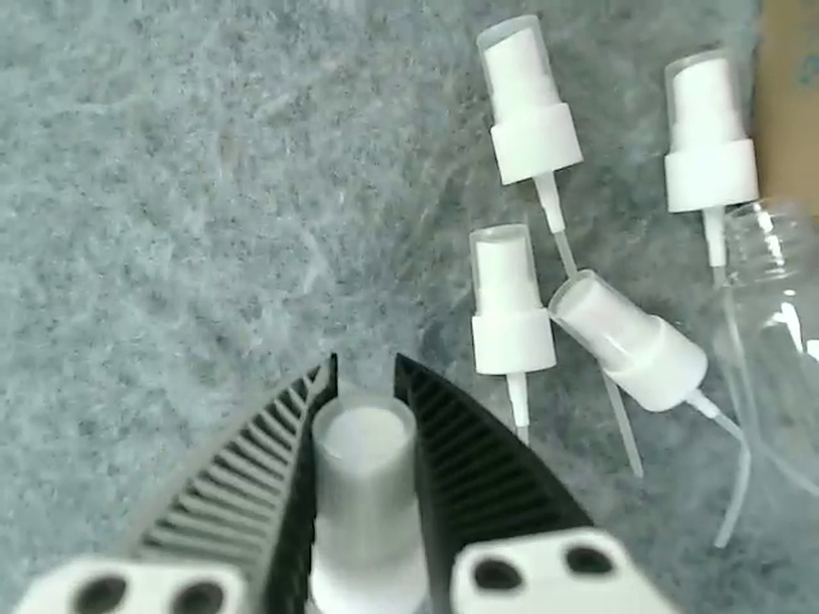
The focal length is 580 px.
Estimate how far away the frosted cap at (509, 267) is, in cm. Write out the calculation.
Physical size: about 1.7 cm
Edges: (472, 271), (533, 265)
Apparent size = sqrt((533 - 472)^2 + (271 - 265)^2) = 61 px
Distance = focal length * physical size / apparent size = 580 * 1.7 / 61 = 16.2 cm
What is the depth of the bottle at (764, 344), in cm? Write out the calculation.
Physical size: about 7.5 cm
Edges: (764, 201), (764, 461)
Apparent size = 461 - 201 = 260 px
Distance = focal length * physical size / apparent size = 580 * 7.5 / 260 = 16.7 cm
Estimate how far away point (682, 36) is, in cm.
16.3
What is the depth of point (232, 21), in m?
0.166
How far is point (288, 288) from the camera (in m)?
0.171
